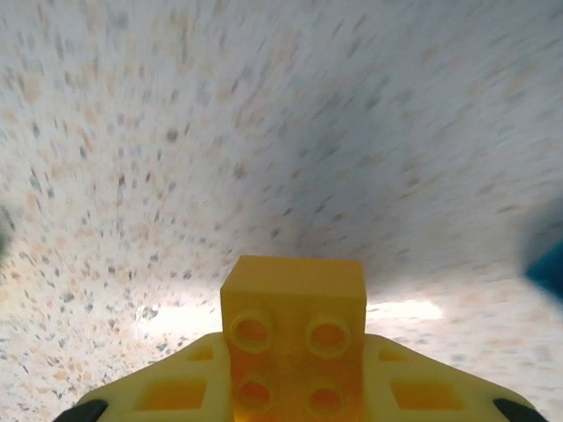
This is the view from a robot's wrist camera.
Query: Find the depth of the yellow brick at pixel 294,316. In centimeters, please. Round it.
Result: Maybe 8 centimeters.
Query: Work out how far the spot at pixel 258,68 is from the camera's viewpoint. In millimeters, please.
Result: Estimated at 116 millimeters.
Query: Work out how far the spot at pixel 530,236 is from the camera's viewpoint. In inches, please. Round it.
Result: It's 5 inches away.
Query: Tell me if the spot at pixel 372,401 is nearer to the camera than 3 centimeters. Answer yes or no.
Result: no
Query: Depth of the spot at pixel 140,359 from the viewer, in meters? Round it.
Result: Its depth is about 0.14 meters.
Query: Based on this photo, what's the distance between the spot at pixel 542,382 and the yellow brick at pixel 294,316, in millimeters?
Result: approx 103 millimeters
